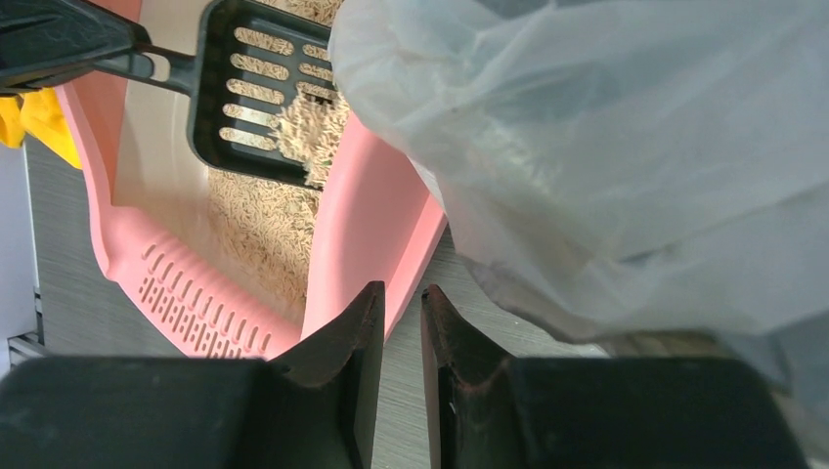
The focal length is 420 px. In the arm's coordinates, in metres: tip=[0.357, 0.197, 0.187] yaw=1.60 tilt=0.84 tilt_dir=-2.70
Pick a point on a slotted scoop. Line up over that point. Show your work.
Slotted scoop: pixel (260, 61)
Where the gripper would land: (497, 241)
Error right in the image ≈ -0.128 m
Error up in the image ≈ 0.112 m
Image right, in the arm's axes = (cos(yaw), sin(yaw)) = (cos(1.60), sin(1.60)) = (-0.029, 1.000)
Image up, in the arm's axes = (-sin(yaw), cos(yaw)) = (-1.000, -0.029)
Move = error right × image right + error up × image up = -0.128 × (-0.029, 1.000) + 0.112 × (-1.000, -0.029) = (-0.108, -0.131) m
Goal = tip + move = (0.357, 0.197) + (-0.108, -0.131) = (0.249, 0.066) m
Length of the move = √((-0.108)² + (-0.131)²) = 0.170 m
Lined up before moving (within 0.02 m)? 0.170 ≥ 0.02, so no
